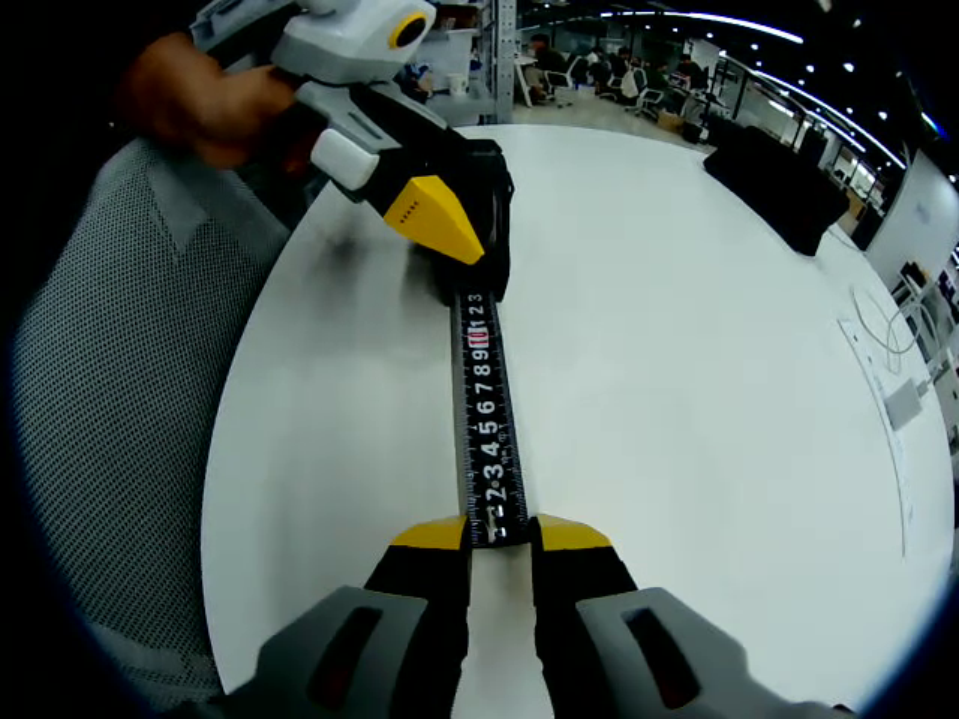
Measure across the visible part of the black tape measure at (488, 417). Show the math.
Real span ≈ 2.3 cm
Opposite edges: (458, 422), (511, 414)
Span in pixels = √((511 - 458)² + (422 - 414)²) = 54 px
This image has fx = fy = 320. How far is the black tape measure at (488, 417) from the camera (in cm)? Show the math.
Depth = focal length × real span / span in pixels = 320 × 2.3 / 54 = 13.6 cm
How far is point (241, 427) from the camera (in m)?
0.145
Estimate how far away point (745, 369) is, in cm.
16.2
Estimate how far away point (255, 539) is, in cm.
11.2
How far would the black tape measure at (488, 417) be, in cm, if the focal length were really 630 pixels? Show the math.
Depth = focal length × real span / span in pixels = 630 × 2.3 / 54 = 26.8 cm
